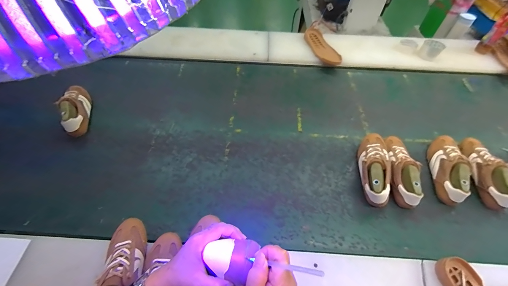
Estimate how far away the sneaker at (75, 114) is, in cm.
91.9
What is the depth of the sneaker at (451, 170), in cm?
77.9
